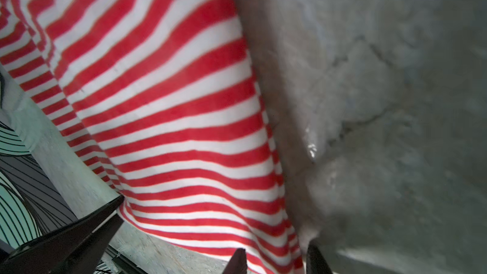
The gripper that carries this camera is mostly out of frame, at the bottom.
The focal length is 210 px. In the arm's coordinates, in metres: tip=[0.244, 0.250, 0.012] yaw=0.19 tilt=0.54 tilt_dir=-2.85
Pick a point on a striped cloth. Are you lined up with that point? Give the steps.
Striped cloth: pixel (118, 41)
Going straight down, the gripper lands at: (271, 260)
Gap right in the image: about -0.061 m
Gap up in the image: about 0.084 m
Image right, in the arm's axes = (cos(yaw), sin(yaw)) = (cos(0.19), sin(0.19)) = (0.982, 0.189)
Image up, in the arm's axes = (-sin(yaw), cos(yaw)) = (-0.189, 0.982)
Move = gap right * image right + gap up * image up = -0.061 * (0.982, 0.189) + 0.084 * (-0.189, 0.982) = (-0.076, 0.071) m
New position = tip + move = (0.244, 0.250) + (-0.076, 0.071) = (0.168, 0.321) m
Distance to move = sqrt((-0.076)^2 + 0.071^2) = 0.104 m
Lined up (within 0.02 m)? 0.104 >= 0.02, so no
